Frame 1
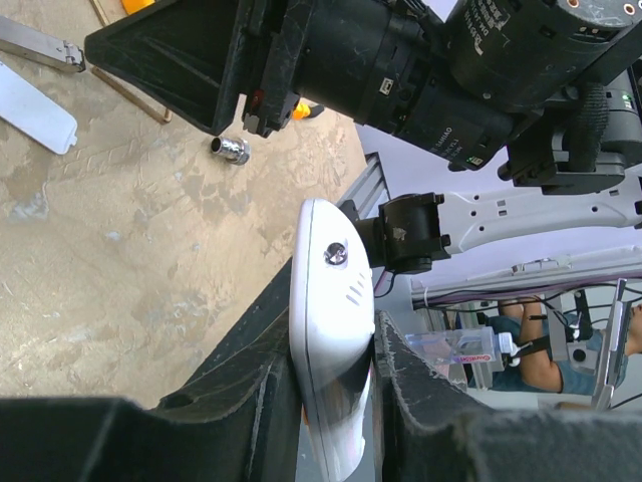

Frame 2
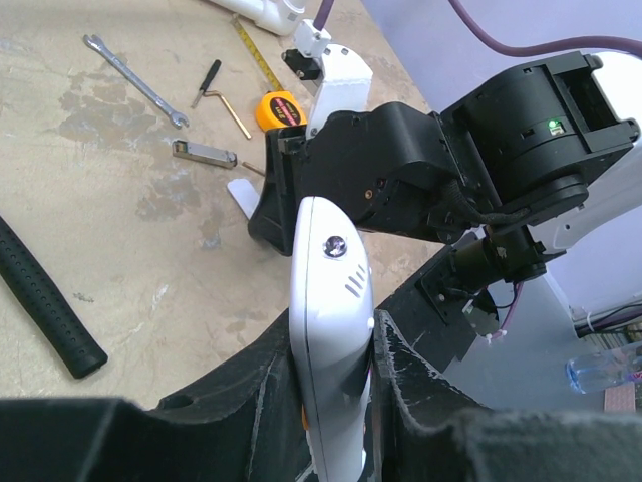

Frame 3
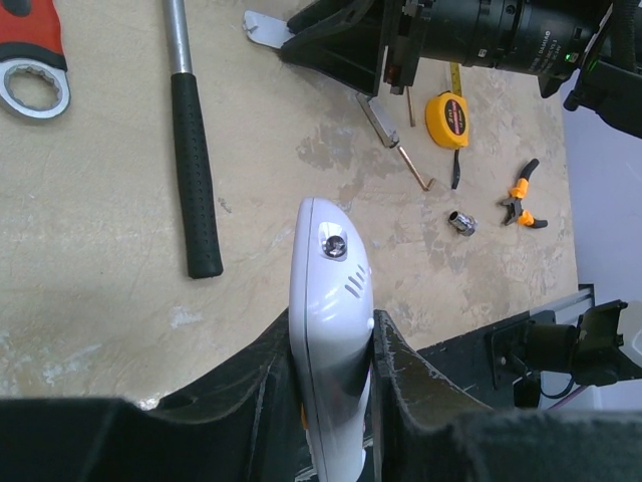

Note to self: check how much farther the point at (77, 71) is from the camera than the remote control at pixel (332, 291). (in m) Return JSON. {"result_m": 0.150}
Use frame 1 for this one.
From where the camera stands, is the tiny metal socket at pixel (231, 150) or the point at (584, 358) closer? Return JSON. {"result": "tiny metal socket at pixel (231, 150)"}
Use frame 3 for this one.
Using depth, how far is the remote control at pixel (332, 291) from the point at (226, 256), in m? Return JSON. {"result_m": 0.208}
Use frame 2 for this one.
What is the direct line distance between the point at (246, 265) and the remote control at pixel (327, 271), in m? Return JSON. {"result_m": 0.305}
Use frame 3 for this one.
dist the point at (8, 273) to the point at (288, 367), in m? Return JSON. {"result_m": 0.193}
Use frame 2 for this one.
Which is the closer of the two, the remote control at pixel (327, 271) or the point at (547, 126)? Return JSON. {"result": "remote control at pixel (327, 271)"}
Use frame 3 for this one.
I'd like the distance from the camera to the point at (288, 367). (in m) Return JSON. {"result_m": 0.096}
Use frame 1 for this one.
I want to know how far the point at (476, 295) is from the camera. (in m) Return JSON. {"result_m": 0.804}
